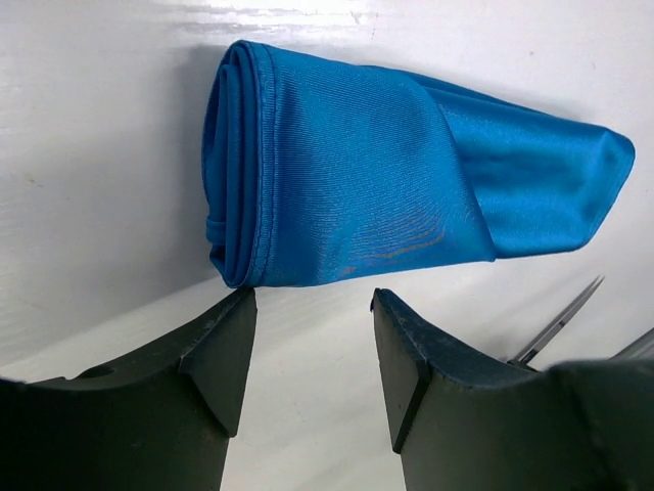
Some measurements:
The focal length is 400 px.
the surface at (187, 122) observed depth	130 millimetres
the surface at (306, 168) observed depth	124 millimetres
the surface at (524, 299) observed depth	307 millimetres
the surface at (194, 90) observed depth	128 millimetres
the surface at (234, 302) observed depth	123 millimetres
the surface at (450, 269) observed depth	241 millimetres
